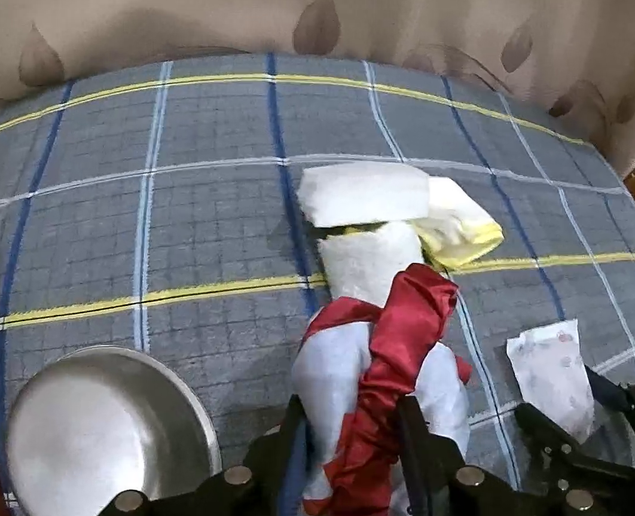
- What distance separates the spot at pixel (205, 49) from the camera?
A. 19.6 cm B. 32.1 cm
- B.
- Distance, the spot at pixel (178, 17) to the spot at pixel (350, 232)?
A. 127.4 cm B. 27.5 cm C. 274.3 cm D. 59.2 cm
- B.
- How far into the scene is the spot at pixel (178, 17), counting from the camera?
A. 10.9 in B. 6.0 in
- A.
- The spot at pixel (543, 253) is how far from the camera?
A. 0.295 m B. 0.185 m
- A.
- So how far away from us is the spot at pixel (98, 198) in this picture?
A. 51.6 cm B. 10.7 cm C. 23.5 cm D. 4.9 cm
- C.
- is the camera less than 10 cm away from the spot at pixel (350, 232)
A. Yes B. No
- B.
